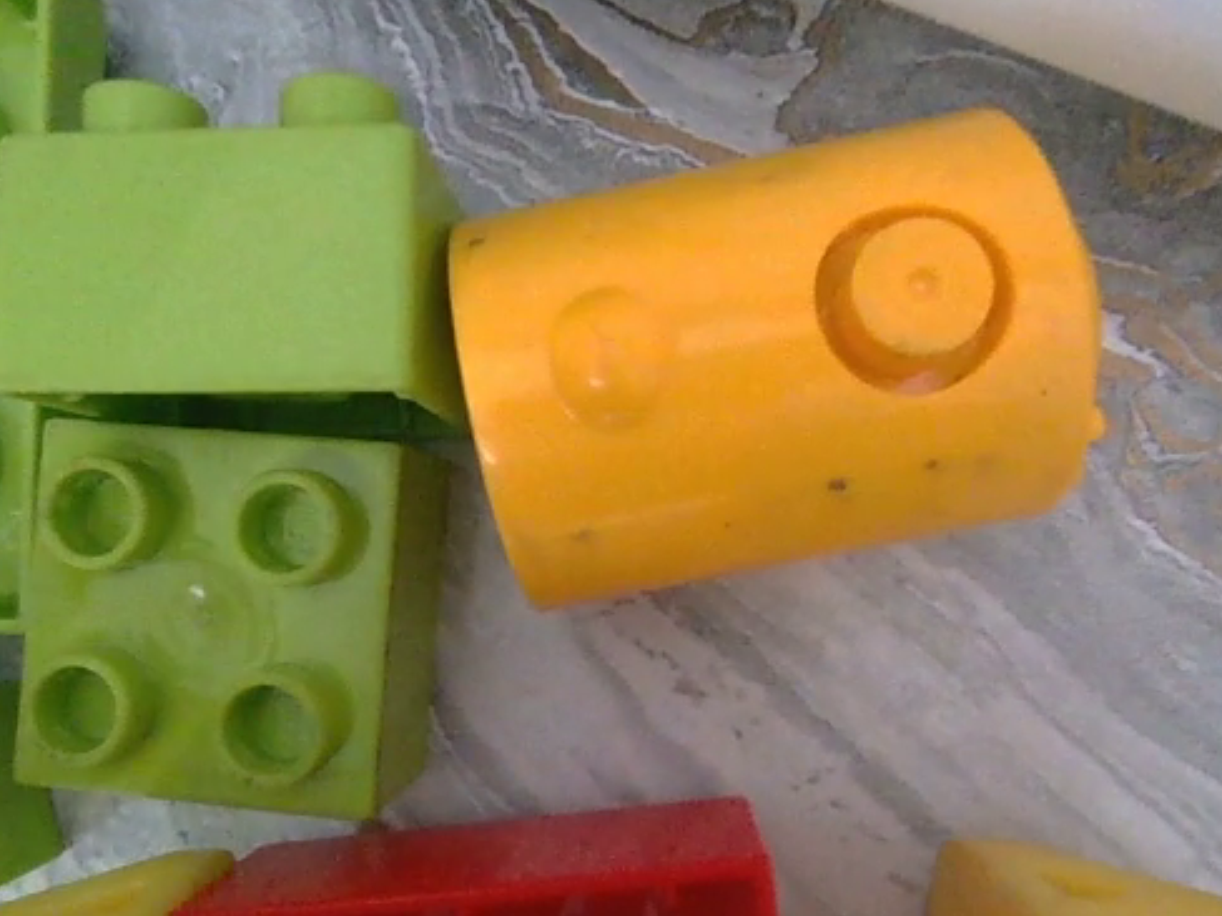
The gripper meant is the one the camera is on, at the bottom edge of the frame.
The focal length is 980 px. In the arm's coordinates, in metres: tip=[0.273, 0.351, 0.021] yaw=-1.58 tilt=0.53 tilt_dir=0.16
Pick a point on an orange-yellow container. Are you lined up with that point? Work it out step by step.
Orange-yellow container: at (811, 350)
Going straight down, the gripper lands at: (589, 891)
Gap right in the image: about 0.019 m
Gap up in the image: about 0.045 m
Image right, in the arm's axes = (cos(yaw), sin(yaw)) = (cos(-1.58), sin(-1.58)) = (-0.009, -1.000)
Image up, in the arm's axes = (-sin(yaw), cos(yaw)) = (1.000, -0.009)
Move = gap right * image right + gap up * image up = 0.019 * (-0.009, -1.000) + 0.045 * (1.000, -0.009) = (0.045, -0.019) m
New position = tip + move = (0.273, 0.351) + (0.045, -0.019) = (0.318, 0.332) m
Distance to move = sqrt(0.045^2 + (-0.019)^2) = 0.049 m
Lined up (within 0.02 m)? 0.049 >= 0.02, so no
